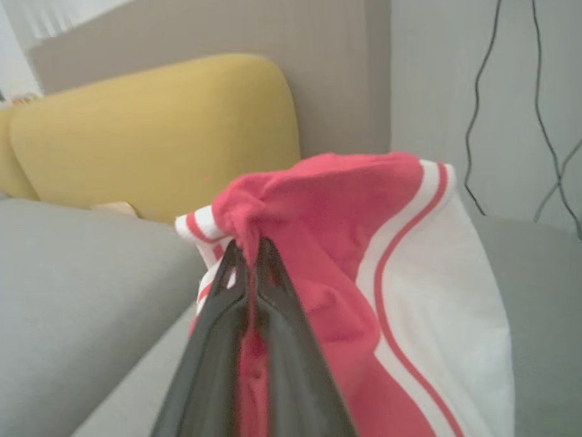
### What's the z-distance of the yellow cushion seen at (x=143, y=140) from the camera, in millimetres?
754

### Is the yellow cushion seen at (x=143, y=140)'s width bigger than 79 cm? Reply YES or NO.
NO.

